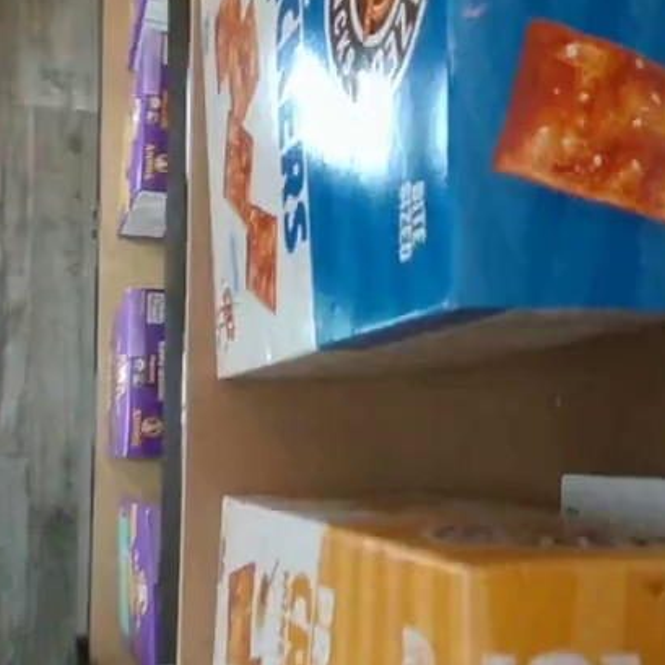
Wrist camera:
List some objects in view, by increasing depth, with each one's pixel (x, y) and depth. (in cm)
1. purple box: [137, 407]; 78.2 cm
2. purple box: [143, 195]; 82.1 cm

